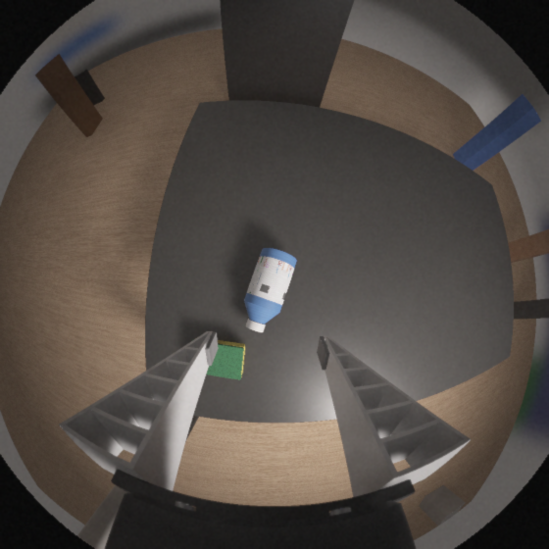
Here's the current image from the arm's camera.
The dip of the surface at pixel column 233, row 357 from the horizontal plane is 0°.
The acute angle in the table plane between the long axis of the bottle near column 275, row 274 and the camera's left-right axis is 71°.
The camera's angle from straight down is 9°.
